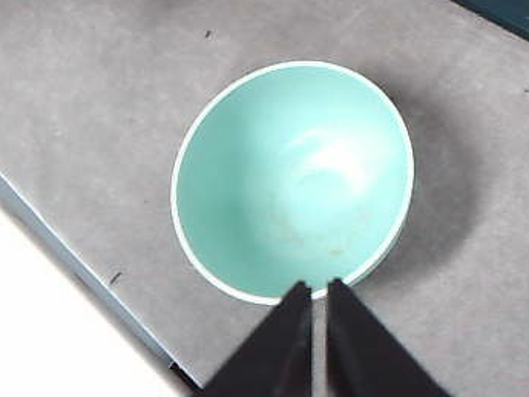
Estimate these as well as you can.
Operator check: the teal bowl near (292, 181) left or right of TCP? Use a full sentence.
To reach the teal bowl, the hand has to go left.

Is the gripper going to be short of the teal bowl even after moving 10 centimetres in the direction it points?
yes

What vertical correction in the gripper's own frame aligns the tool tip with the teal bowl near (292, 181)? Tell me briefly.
It's 8.9 centimetres down in the gripper's frame.

